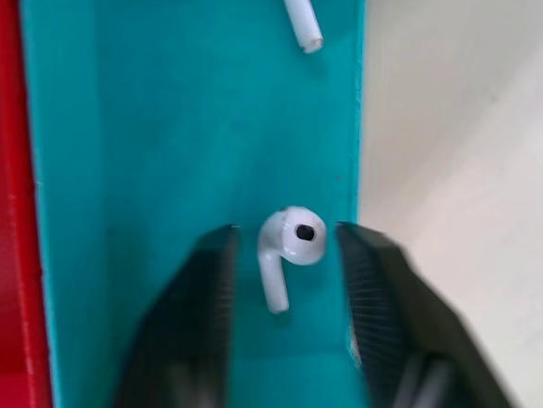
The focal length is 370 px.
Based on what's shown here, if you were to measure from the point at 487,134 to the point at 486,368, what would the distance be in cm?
10.2

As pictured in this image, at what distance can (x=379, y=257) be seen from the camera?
0.248 feet

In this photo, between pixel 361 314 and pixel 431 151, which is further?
pixel 431 151

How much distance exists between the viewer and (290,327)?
115 millimetres

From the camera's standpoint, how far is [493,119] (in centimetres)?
13.7

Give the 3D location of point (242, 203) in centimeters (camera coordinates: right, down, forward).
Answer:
(-0.9, 0.0, 11.4)

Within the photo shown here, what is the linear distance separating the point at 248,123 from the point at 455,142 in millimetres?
79

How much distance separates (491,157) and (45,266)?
0.487 feet

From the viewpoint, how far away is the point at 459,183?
13.9 cm

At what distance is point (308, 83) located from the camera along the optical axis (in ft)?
0.371

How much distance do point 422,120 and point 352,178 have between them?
0.119 feet

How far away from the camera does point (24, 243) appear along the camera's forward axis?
3.17 inches

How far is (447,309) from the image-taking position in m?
0.067

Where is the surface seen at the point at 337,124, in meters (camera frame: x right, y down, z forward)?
(0.021, -0.025, 0.117)

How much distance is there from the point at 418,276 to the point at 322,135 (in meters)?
0.058

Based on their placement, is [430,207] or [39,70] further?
[430,207]

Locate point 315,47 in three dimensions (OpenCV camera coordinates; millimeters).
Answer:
(13, -46, 107)

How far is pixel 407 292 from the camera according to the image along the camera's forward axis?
0.068 metres

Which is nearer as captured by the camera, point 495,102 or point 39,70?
point 39,70

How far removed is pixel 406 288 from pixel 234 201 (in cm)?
6.0

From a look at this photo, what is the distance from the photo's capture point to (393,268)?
73 millimetres
